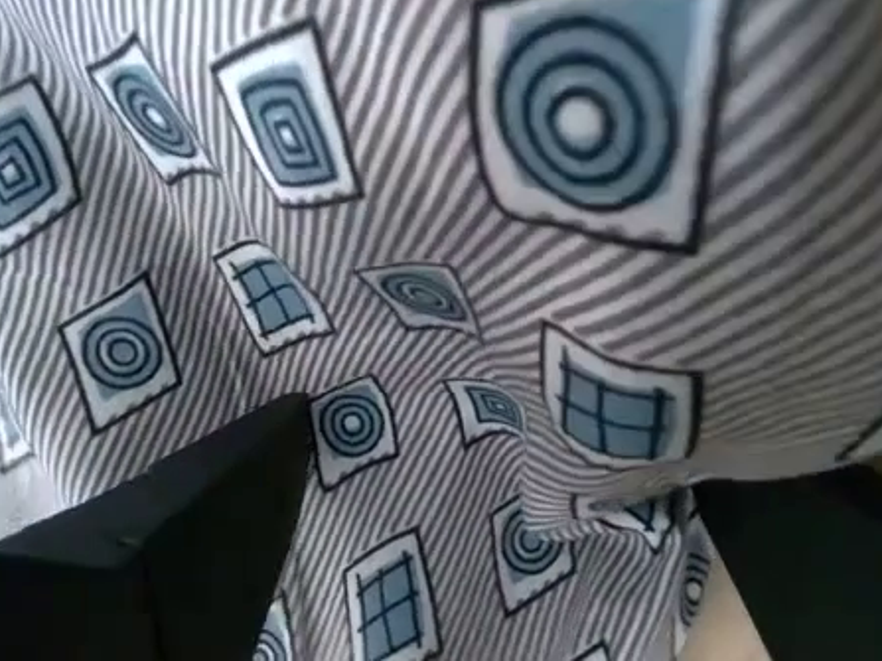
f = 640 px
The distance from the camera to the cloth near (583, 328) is 6.0 centimeters.
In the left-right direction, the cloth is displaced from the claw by 0.4 centimeters to the right.
